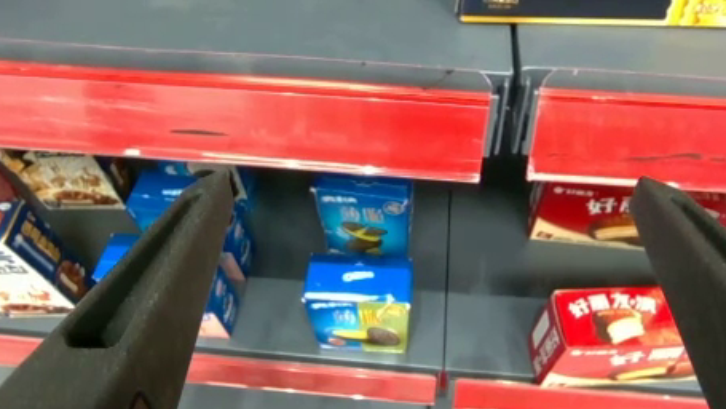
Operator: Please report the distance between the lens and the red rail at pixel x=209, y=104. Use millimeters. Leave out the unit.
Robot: 228
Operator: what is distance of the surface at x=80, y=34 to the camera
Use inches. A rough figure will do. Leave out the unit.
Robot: 9
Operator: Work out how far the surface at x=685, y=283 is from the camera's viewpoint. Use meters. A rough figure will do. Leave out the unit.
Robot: 0.10
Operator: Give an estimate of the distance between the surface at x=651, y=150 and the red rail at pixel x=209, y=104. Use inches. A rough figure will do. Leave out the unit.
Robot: 7
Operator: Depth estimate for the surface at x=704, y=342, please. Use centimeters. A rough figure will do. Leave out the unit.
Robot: 9
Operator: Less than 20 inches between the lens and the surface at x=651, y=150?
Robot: Yes.
